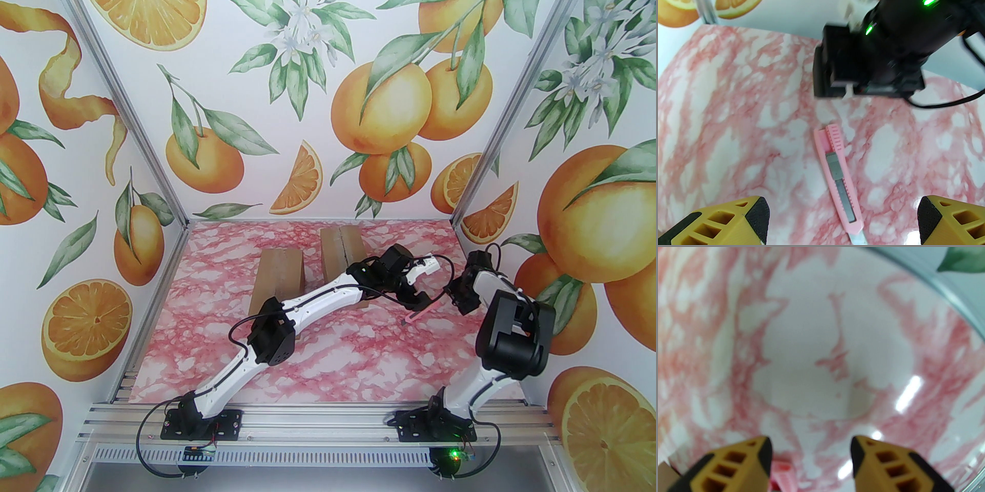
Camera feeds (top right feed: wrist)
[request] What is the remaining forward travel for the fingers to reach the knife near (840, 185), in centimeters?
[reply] 9.9 centimeters.
